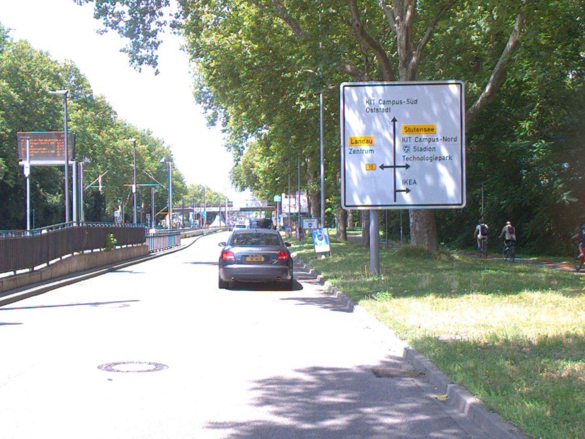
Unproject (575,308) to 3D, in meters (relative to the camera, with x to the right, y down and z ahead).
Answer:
(4.25, 1.28, 12.53)

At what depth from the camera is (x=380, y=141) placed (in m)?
22.0

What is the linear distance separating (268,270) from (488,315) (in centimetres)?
792

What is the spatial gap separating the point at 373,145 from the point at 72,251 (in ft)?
29.7

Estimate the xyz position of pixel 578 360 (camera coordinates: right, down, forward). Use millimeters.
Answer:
(2754, 1299, 8023)

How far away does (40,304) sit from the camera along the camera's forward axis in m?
16.1

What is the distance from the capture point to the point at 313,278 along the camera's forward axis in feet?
81.2

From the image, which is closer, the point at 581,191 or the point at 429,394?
the point at 429,394

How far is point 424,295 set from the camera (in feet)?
50.5

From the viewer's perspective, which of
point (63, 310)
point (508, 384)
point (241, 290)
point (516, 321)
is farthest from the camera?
point (241, 290)

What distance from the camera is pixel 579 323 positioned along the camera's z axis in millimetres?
10791

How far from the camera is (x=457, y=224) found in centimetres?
6461

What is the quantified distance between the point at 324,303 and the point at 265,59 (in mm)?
18268

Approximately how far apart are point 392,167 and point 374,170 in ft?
1.60

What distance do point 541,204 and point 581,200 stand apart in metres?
2.42

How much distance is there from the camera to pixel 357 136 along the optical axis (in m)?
22.0

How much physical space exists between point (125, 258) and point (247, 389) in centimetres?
2497

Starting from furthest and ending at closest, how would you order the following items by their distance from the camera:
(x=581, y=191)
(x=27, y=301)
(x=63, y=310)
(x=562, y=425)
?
1. (x=581, y=191)
2. (x=27, y=301)
3. (x=63, y=310)
4. (x=562, y=425)

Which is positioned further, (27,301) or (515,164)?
(515,164)

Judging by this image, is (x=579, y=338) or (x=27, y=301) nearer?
(x=579, y=338)

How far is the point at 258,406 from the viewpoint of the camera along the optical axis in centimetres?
730

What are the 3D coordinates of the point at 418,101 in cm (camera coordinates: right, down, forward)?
(335, -297, 2200)

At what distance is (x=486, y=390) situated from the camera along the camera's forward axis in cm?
714
